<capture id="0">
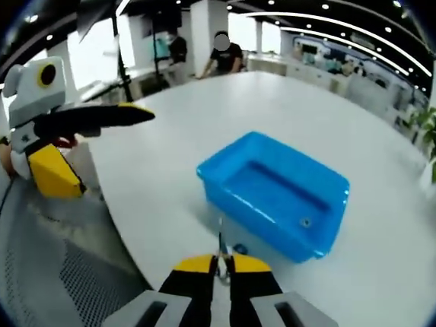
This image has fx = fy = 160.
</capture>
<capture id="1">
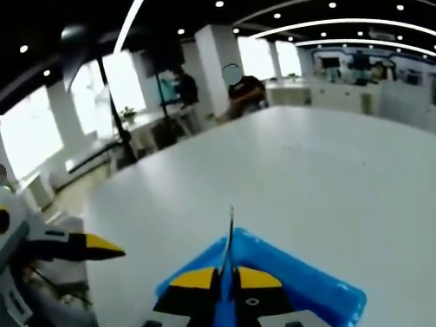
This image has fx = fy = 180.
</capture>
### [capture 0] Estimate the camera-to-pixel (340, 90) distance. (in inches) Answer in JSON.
{"answer_in": 85.3}

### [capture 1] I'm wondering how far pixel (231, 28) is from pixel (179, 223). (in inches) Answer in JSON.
{"answer_in": 165.5}

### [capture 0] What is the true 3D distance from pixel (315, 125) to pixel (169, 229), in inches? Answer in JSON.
{"answer_in": 17.3}

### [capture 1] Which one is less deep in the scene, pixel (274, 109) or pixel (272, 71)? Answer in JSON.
{"answer": "pixel (274, 109)"}

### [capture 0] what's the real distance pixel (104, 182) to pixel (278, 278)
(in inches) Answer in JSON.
{"answer_in": 12.4}

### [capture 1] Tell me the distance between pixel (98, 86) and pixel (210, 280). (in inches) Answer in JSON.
{"answer_in": 167.0}

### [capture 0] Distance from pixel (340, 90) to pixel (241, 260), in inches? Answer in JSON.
{"answer_in": 135.2}

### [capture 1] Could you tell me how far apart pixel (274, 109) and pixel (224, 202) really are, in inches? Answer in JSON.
{"answer_in": 34.5}

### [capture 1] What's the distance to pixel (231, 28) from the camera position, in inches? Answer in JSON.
{"answer_in": 126.0}

